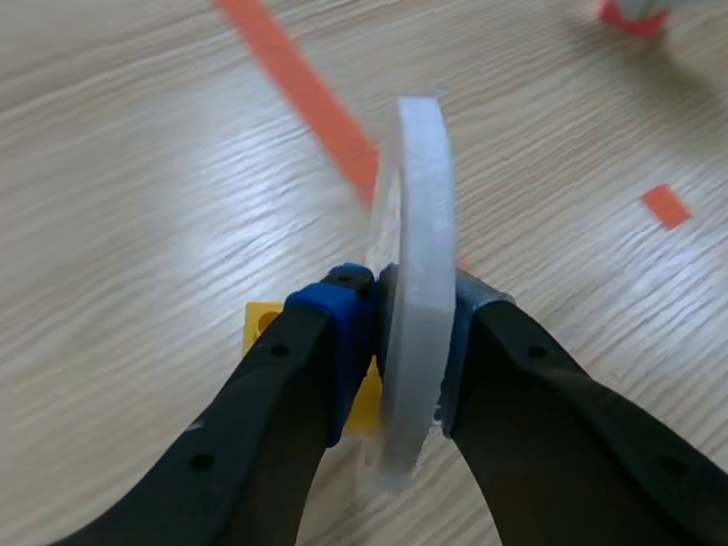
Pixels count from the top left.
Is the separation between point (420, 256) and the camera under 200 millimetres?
Yes.

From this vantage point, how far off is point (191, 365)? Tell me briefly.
It's roughly 197 millimetres from the lens.

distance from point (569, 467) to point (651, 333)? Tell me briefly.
roughly 166 millimetres

